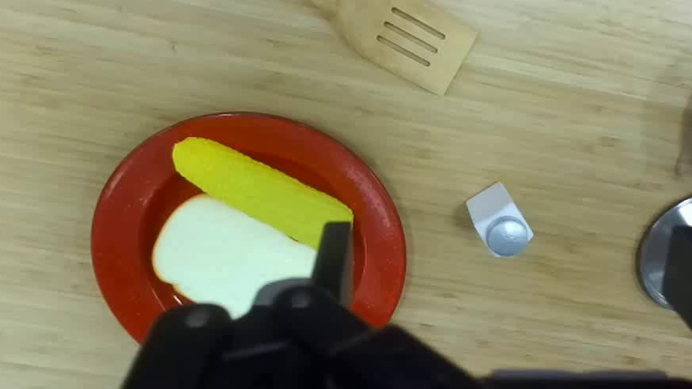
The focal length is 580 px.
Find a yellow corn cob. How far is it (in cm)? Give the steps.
Position in the image: (235, 179)
Edge pixels: (247, 214), (270, 167)
Apparent size = sqrt((270 - 247)^2 + (214 - 167)^2) = 52 px
True size ≈ 4.0 cm
Distance = focal length * true size / apparent size = 580 * 4.0 / 52 = 44.6 cm
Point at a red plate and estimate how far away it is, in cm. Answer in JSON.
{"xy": [147, 189], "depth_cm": 44.9}
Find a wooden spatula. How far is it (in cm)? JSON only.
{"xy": [393, 25], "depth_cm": 42.7}
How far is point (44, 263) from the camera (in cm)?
49.1
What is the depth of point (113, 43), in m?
0.427
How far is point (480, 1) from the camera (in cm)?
43.1
